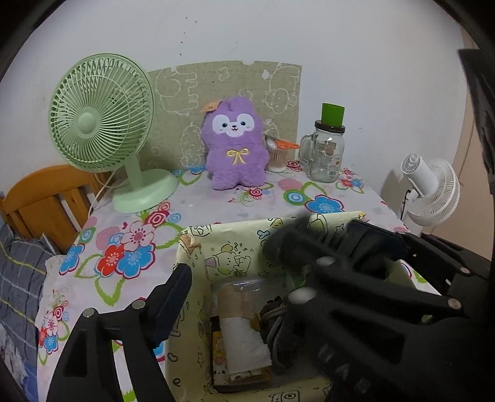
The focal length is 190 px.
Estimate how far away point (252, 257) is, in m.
0.193
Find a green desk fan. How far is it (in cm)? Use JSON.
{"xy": [101, 124], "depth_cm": 19.4}
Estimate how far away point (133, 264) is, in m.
0.245
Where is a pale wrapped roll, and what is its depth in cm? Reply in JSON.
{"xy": [242, 327], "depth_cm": 13.9}
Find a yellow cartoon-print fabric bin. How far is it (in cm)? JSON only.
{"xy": [197, 247], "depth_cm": 17.3}
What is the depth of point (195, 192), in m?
0.398
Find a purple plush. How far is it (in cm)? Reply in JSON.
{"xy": [234, 147], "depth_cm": 36.6}
